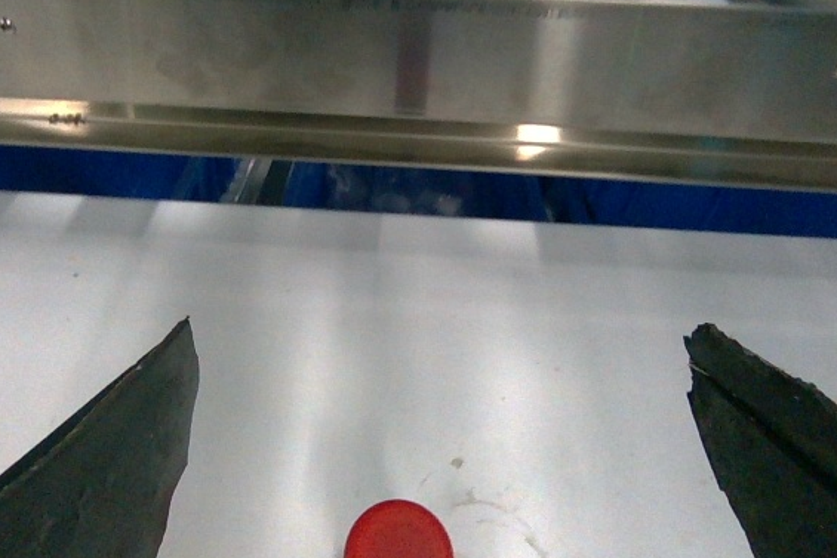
What distance separates the red cap @ x=399, y=539 from the camera? [m] Round it. Answer in JSON.
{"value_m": 0.20}

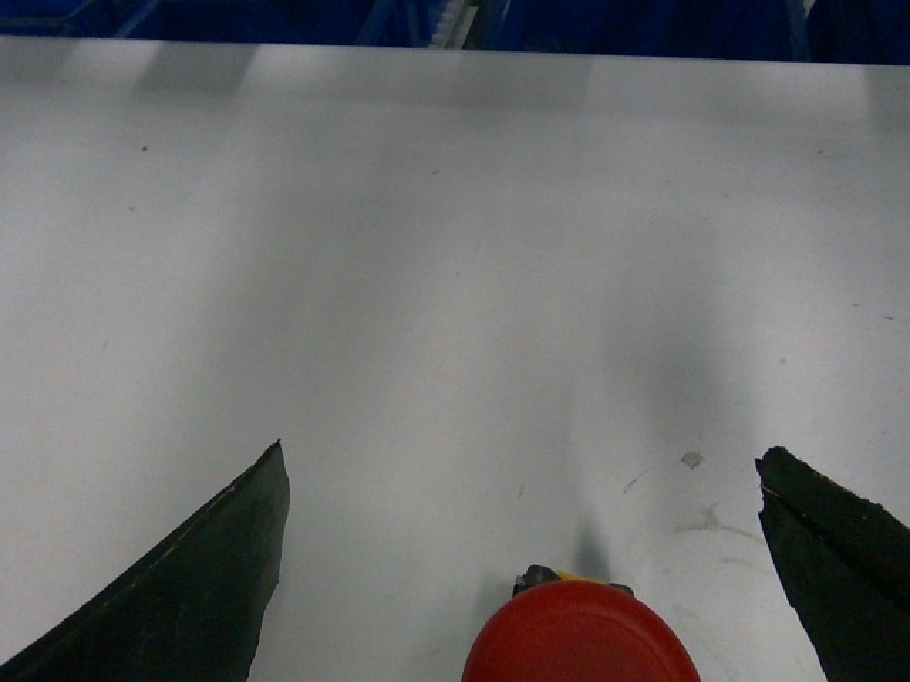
What distance separates the red button @ x=580, y=637 from the camera? [m] Round it. Answer in JSON.
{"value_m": 0.09}

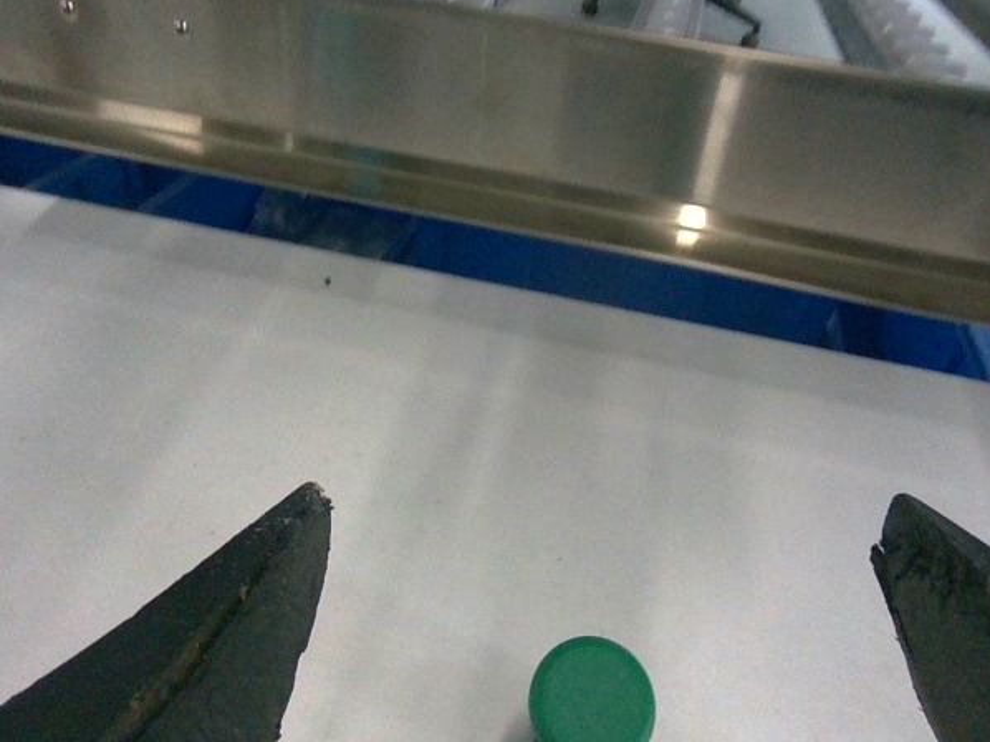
What distance separates the green cap @ x=591, y=689 from the camera? [m] Round it. Answer in JSON.
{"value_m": 0.19}

